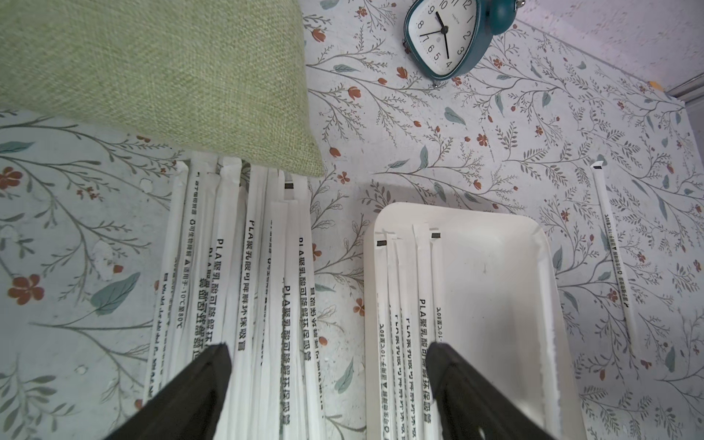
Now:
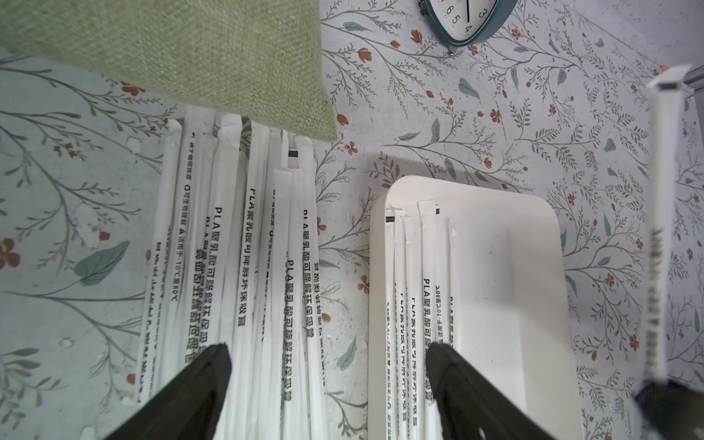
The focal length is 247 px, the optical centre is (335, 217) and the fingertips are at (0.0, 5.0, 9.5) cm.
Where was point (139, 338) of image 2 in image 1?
[147, 364]
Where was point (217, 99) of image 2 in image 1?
[217, 148]
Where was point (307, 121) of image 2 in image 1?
[296, 162]
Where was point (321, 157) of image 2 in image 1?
[316, 187]
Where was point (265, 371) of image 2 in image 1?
[264, 395]
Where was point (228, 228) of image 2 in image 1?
[229, 258]
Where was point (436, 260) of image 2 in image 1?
[434, 281]
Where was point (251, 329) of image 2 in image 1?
[251, 353]
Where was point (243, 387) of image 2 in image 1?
[243, 411]
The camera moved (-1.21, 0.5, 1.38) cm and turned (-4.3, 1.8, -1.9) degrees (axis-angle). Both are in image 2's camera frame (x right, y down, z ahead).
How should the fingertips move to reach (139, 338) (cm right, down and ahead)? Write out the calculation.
Match in image 1: (147, 364)
Lens distortion: small
Corrected for the turn = (147, 364) rotated by (4.3, -1.8, 1.9) degrees = (138, 337)
Parallax in x = 138 - 139 = -1 px, too small to triangulate
Depth ≈ 15.5 cm
Right of the camera ≈ -12.3 cm
Down from the camera ≈ 7.1 cm
Offset = (right, down, depth) - fingertips = (-12.3, 7.1, 15.5) - (0.0, 5.0, 9.5) = (-12.3, 2.1, 6.0) cm
If I closed now, would that point be between the fingertips? no
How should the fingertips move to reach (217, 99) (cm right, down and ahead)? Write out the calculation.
Match in image 1: (217, 148)
Lens distortion: small, but non-square pixels can throw off triangulation
Depth ≈ 12.7 cm
Right of the camera ≈ -6.0 cm
Down from the camera ≈ -5.7 cm
Offset = (right, down, depth) - fingertips = (-6.0, -5.7, 12.7) - (0.0, 5.0, 9.5) = (-6.0, -10.7, 3.2) cm
If I closed now, would that point be between the fingertips? no
